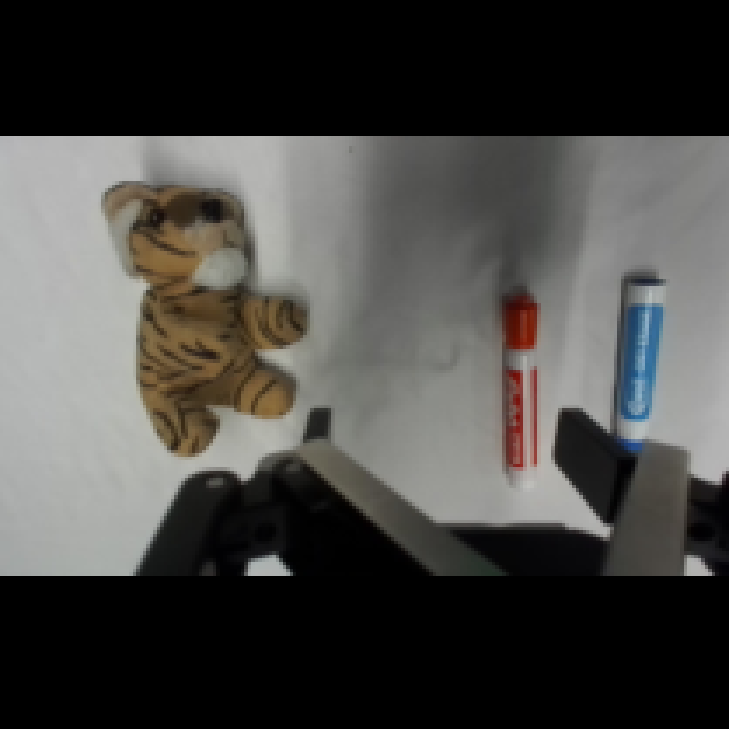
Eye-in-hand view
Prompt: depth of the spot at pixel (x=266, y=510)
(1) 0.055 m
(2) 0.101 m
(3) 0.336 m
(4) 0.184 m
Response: 2

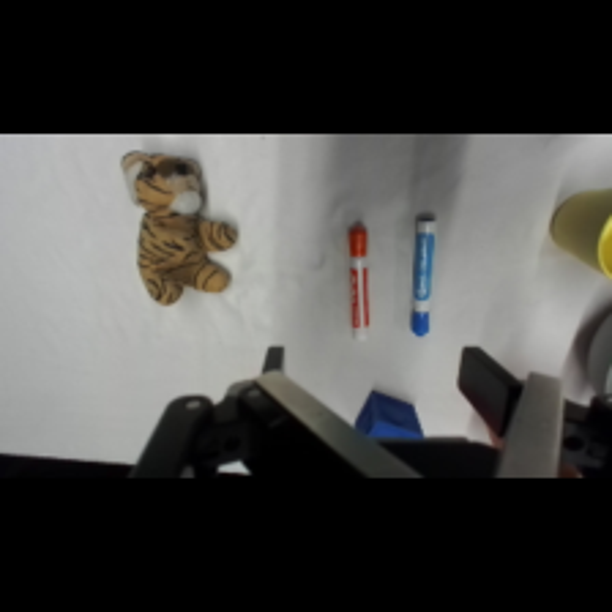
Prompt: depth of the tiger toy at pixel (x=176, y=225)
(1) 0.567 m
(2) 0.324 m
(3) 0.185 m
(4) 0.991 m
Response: 2

